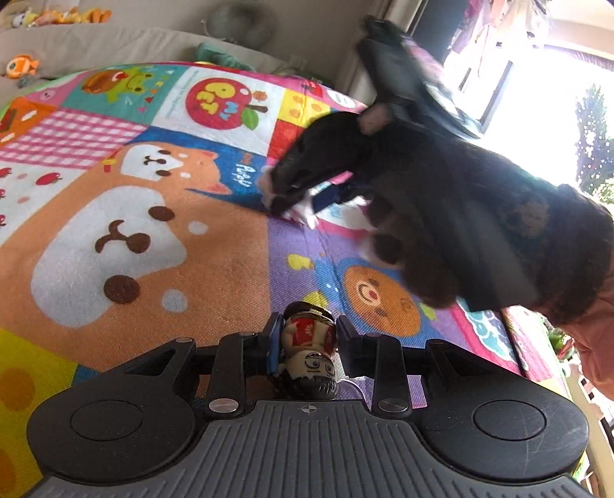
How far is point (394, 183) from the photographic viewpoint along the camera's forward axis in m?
0.15

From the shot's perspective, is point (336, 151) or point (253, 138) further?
point (253, 138)

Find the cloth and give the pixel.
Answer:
(303, 214)

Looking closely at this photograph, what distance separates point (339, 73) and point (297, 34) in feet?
1.14

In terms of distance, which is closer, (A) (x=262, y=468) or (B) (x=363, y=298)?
(A) (x=262, y=468)

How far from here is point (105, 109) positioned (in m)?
0.34

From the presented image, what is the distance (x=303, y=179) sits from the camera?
0.20 meters

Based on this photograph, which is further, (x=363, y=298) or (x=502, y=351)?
(x=502, y=351)

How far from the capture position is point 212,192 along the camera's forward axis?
27.2 centimetres

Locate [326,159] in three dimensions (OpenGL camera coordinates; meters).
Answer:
(0.012, 0.061, -0.180)

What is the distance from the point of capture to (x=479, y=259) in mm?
115

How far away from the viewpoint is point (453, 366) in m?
0.08

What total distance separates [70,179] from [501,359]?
0.48 meters

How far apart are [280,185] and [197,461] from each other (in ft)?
0.65

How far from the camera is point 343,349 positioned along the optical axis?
0.354ft

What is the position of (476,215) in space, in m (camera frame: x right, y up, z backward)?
(0.076, 0.017, -0.113)

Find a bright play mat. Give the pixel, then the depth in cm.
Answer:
(134,199), 20.8 cm

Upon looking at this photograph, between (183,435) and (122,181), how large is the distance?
251 millimetres

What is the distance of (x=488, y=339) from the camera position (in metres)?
0.27
